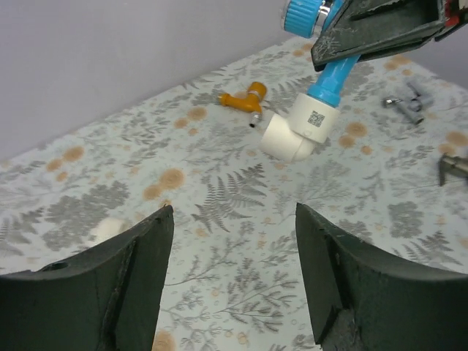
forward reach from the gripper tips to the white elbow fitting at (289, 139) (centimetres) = 9.2
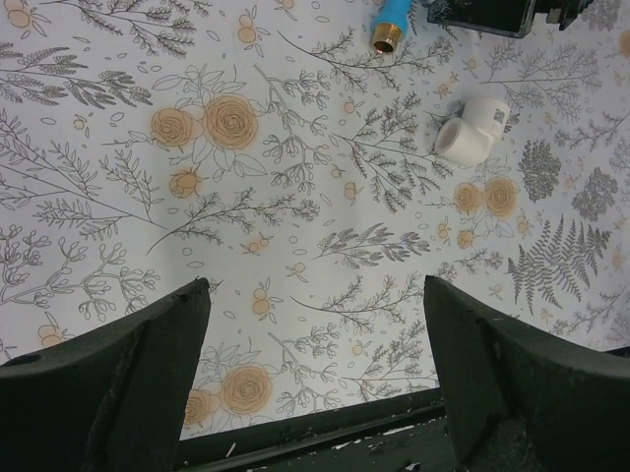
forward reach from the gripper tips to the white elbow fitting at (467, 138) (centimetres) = 18.5
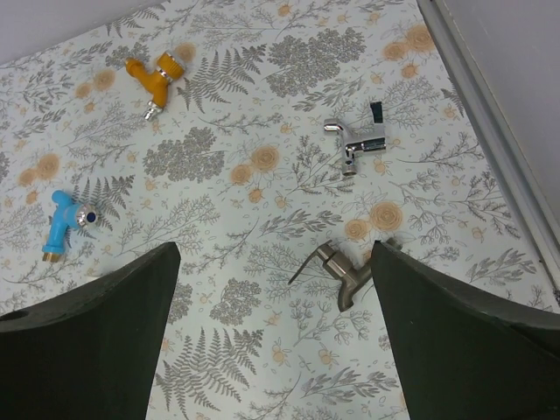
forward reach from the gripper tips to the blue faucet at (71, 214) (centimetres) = 22.5
